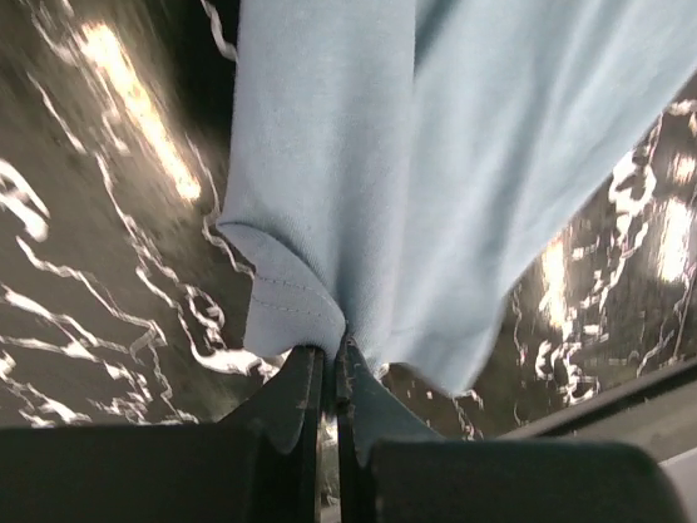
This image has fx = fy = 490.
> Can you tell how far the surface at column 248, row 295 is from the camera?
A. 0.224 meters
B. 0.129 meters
A. 0.224 meters
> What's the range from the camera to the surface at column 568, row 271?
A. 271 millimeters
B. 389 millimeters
A. 271 millimeters
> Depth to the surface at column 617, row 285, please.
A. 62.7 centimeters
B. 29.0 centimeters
B. 29.0 centimeters
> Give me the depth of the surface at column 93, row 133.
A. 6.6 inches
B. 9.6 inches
A. 6.6 inches
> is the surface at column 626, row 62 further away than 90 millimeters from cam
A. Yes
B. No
A. Yes
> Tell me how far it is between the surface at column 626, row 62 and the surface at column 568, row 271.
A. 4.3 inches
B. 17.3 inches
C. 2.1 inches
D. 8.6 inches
A. 4.3 inches
